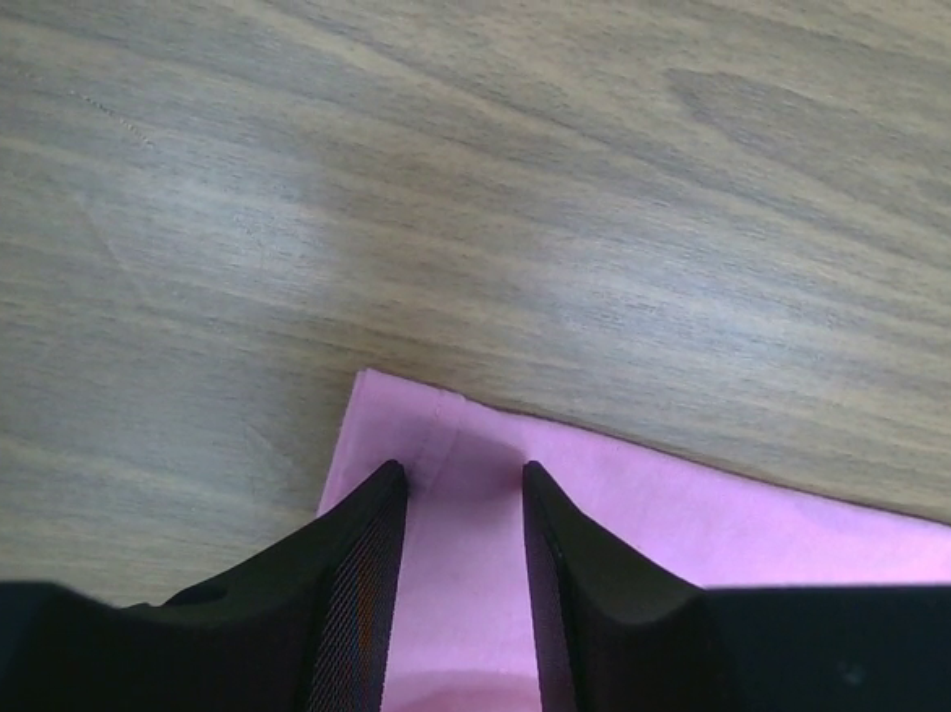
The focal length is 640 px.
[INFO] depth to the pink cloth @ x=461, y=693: 17.3 cm
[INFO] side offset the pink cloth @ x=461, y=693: Left 0.1 cm
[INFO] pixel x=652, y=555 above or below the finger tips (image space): Below
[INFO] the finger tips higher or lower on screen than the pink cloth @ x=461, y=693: Higher
